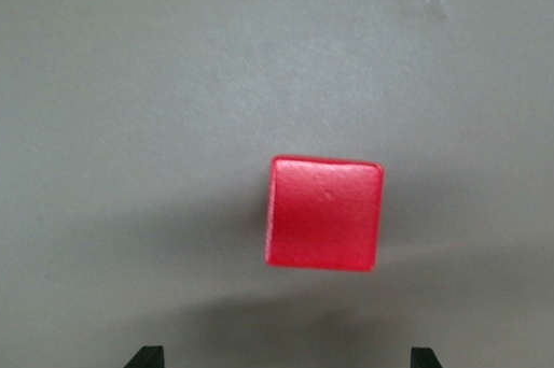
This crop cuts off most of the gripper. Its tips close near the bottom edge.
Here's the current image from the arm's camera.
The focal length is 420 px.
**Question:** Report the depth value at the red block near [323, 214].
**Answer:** 18.2 cm

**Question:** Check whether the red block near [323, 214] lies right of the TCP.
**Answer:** Yes

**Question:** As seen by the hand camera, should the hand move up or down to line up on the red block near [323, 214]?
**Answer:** Up

